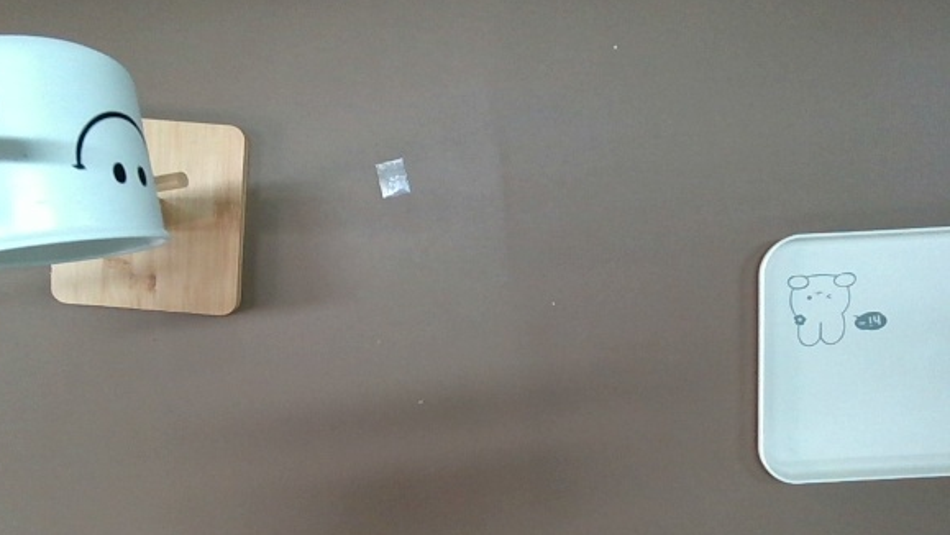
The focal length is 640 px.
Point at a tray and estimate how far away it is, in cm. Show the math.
Pixel: (854, 379)
Opposite edges: (854, 233), (854, 480)
Apparent span = 480 − 233 = 247 px
Physical span ≈ 21.9 cm
Depth = focal length × physical span / apparent span = 640 × 21.9 / 247 = 56.7 cm
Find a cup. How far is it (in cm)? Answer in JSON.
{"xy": [48, 182], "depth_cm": 26.4}
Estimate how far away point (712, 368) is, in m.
0.561
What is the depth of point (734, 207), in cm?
54.7
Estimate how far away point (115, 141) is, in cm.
28.5
